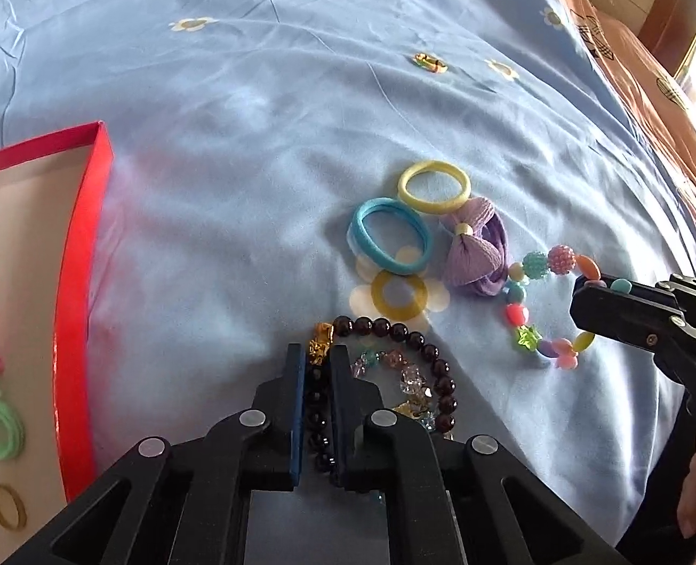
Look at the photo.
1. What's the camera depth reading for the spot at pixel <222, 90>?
17.1 cm
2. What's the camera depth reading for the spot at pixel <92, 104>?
14.8 cm
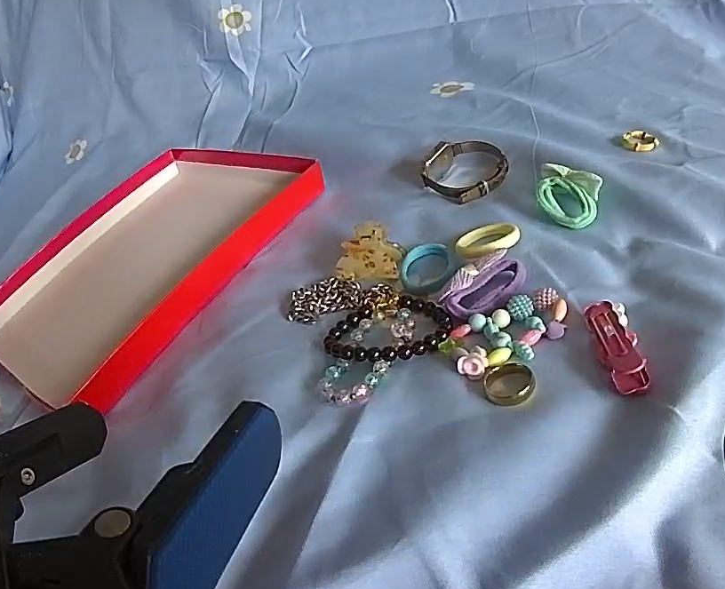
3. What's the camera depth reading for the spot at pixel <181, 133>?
67.2 cm
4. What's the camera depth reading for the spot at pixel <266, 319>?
33.1 cm
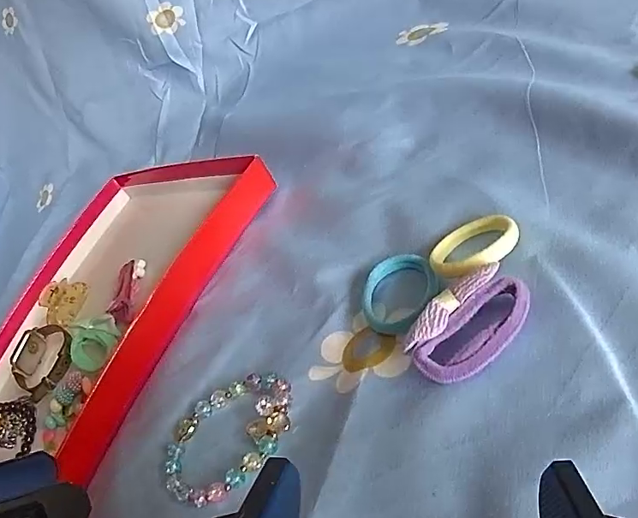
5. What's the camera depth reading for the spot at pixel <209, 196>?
39.8 cm
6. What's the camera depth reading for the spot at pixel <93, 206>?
46.3 cm
